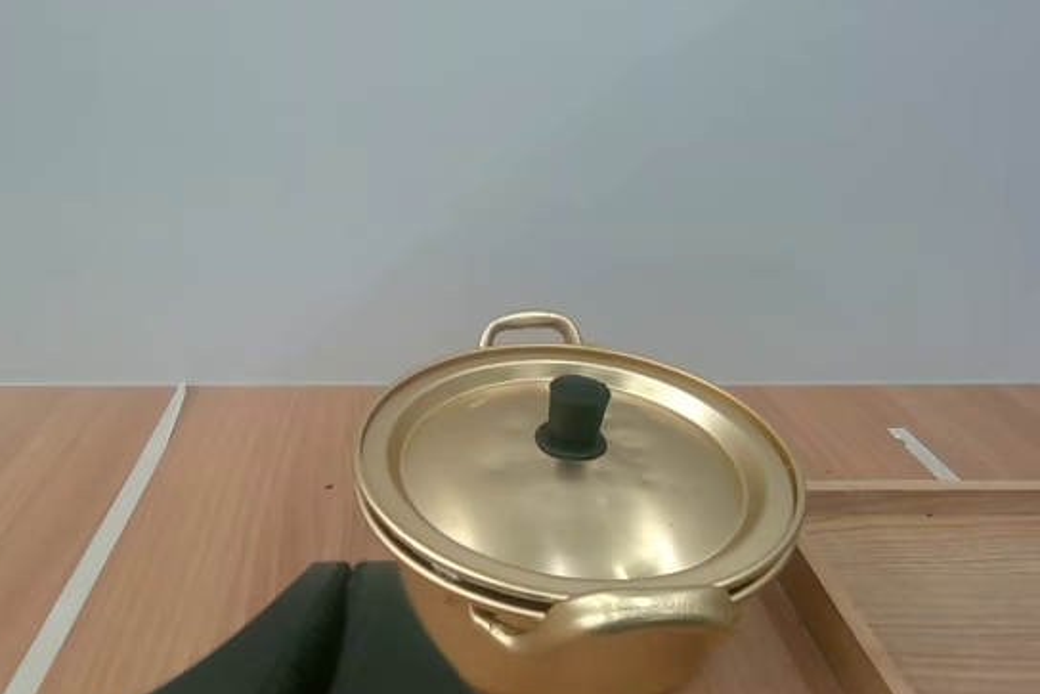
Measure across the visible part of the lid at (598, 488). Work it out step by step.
Real span ≈ 16.9 cm
Edge pixels: (387, 392), (772, 567)
Span in pixels = √((772 − 387)² + (567 − 392)²) = 423 px
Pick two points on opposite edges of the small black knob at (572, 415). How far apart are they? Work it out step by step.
Real span ≈ 3.2 cm
Edge pixels: (569, 459), (575, 376)
Span in pixels = √((575 − 569)² + (459 − 376)²) = 83 px
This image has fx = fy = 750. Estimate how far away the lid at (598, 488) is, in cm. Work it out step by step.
Distance from the camera = focal length × real span ÷ span in pixels = 750 × 16.9 ÷ 423 = 30.0 cm
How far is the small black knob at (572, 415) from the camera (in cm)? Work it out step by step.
Distance from the camera = focal length × real span ÷ span in pixels = 750 × 3.2 ÷ 83 = 28.9 cm
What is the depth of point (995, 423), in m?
0.49
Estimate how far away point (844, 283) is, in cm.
47.5
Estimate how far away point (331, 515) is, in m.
0.39
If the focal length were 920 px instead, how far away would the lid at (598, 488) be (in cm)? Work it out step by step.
Distance from the camera = focal length × real span ÷ span in pixels = 920 × 16.9 ÷ 423 = 36.8 cm
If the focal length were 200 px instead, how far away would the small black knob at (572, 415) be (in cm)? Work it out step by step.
Distance from the camera = focal length × real span ÷ span in pixels = 200 × 3.2 ÷ 83 = 7.7 cm
